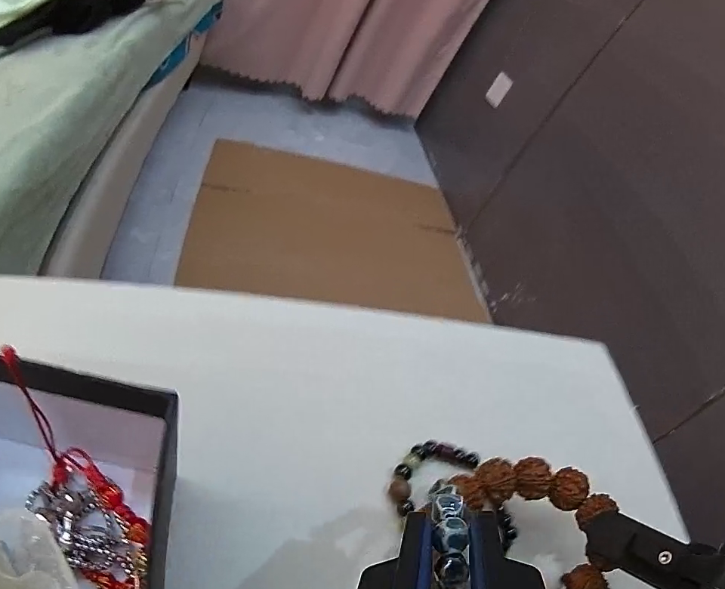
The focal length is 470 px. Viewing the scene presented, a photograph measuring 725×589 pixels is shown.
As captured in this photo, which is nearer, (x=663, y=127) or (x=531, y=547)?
(x=531, y=547)

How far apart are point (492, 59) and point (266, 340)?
52.65 inches

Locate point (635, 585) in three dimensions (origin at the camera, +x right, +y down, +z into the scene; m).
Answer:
(0.146, 0.153, 0.182)

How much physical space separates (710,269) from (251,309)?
0.644 m

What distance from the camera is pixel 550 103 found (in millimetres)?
974

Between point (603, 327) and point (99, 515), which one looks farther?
point (603, 327)

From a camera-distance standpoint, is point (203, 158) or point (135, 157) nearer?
point (135, 157)

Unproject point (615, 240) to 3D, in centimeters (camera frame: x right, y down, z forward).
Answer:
(43.8, -11.5, 73.8)

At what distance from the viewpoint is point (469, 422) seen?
0.230 m

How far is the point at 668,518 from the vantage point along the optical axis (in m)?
0.224

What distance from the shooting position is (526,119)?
1051 millimetres

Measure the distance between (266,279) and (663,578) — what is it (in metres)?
0.841

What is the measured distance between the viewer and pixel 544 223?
0.930m

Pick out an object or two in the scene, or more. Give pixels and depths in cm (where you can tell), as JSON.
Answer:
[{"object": "dark bead bracelet", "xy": [436, 452]}, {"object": "white table", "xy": [308, 424], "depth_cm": 19.9}, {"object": "blue-grey stone bead bracelet", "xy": [449, 563]}]

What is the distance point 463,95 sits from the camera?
4.510ft

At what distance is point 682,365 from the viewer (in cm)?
56.6

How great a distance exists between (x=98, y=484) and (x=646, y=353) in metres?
0.741

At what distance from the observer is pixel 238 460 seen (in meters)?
0.176
